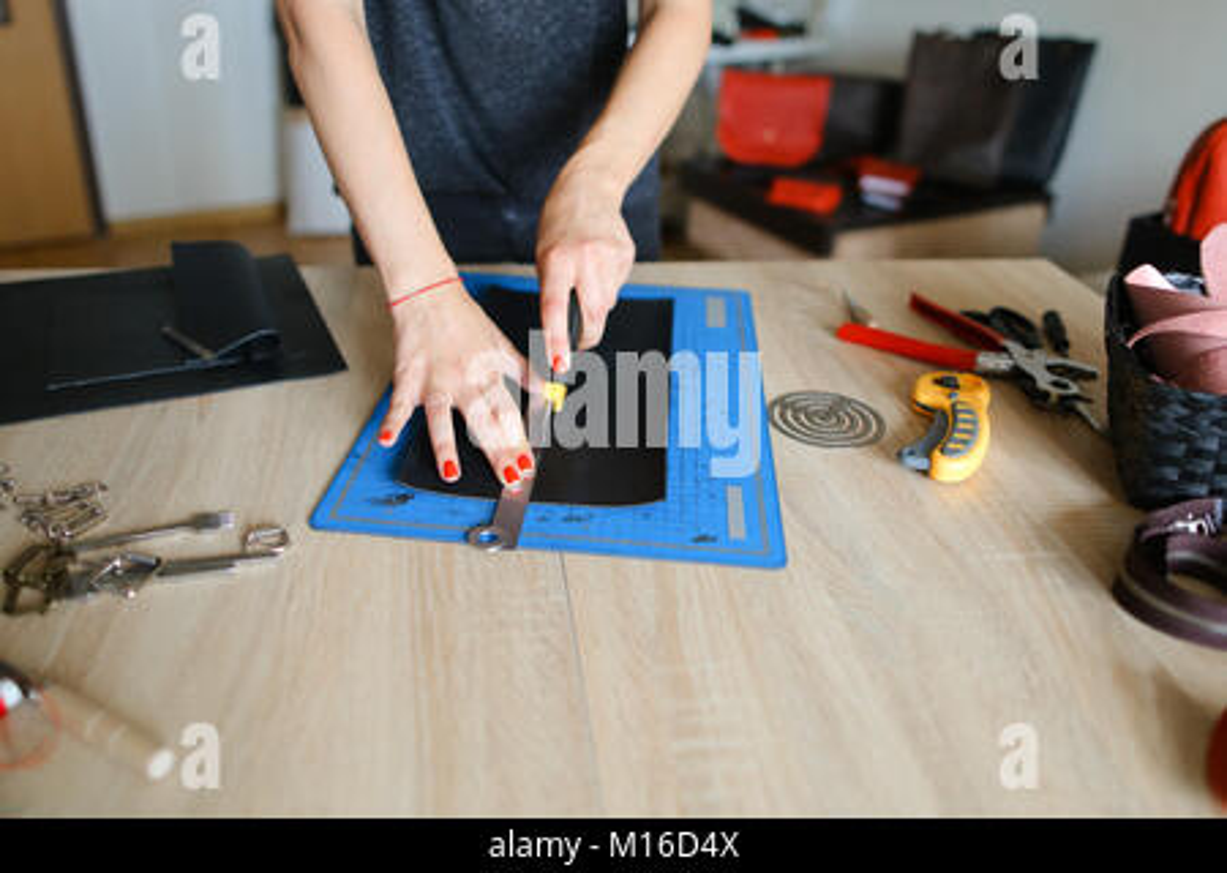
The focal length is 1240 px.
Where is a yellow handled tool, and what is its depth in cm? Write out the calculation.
Pixel: (950, 426)
Edge pixels: (942, 481), (958, 375)
Size in pixels = sqrt((958 - 942)^2 + (481 - 375)^2) = 107 px
True size: about 8.0 cm
Depth = focal length * true size / size in pixels = 1240 * 8.0 / 107 = 92.7 cm
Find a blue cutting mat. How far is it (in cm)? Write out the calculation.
Pixel: (579, 527)
Edge pixels: (312, 516), (770, 446)
Size in pixels = sqrt((770 - 312)^2 + (516 - 446)^2) = 463 px
True size: about 31.5 cm
Depth = focal length * true size / size in pixels = 1240 * 31.5 / 463 = 84.4 cm
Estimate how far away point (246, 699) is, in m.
0.709
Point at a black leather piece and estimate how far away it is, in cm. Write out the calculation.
Pixel: (554, 459)
Edge pixels: (410, 486), (672, 350)
Size in pixels = sqrt((672 - 410)^2 + (486 - 350)^2) = 295 px
True size: about 21.1 cm
Depth = focal length * true size / size in pixels = 1240 * 21.1 / 295 = 88.7 cm
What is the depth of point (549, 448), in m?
0.904
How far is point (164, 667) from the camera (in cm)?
72.5
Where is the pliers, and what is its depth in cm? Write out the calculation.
Pixel: (988, 361)
Edge pixels: (843, 326), (1089, 399)
Size in pixels = sqrt((1089 - 843)^2 + (399 - 326)^2) = 257 px
True size: about 21.1 cm
Depth = focal length * true size / size in pixels = 1240 * 21.1 / 257 = 101.8 cm
